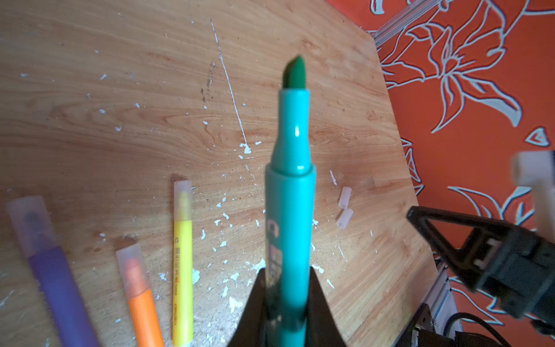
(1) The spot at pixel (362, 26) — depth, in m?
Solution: 0.630 m.
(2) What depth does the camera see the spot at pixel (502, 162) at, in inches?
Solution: 19.9 in.
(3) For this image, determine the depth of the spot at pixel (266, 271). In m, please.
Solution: 0.070 m.
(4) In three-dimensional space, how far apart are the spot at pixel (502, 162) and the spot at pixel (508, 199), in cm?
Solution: 9.0 cm.
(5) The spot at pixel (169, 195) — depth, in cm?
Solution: 18.7 cm.
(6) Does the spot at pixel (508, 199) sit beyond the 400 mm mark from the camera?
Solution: Yes.
